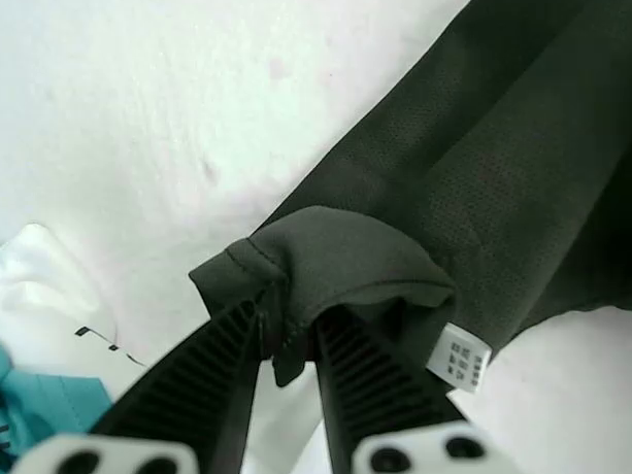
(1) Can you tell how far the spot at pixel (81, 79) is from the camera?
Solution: Approximately 0.216 meters
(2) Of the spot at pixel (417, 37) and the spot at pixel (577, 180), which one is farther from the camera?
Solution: The spot at pixel (417, 37)
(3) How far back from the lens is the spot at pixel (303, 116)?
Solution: Approximately 0.186 meters
